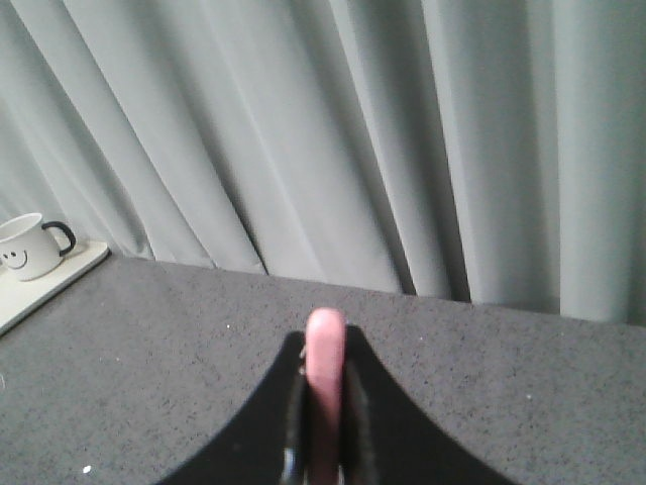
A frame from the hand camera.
Would you say the spot at pixel 65,15 is behind the spot at pixel 362,347, depth-wise, from the camera's view? yes
Would you say the spot at pixel 502,139 is behind the spot at pixel 56,21, depth-wise, from the camera's view? no
Would you say the spot at pixel 583,346 is behind the spot at pixel 265,125, depth-wise, from the camera's view? no
Can you estimate how far the spot at pixel 502,139 is from the spot at pixel 265,125? (Unit: m) Digits only. 0.229
So how far away from us is the spot at pixel 241,94 in this picture? (Unit: m) Digits only. 0.505
Find the real distance, not the image one, between the spot at pixel 56,21 and the spot at pixel 65,15. (Unit: m) Digits only. 0.014
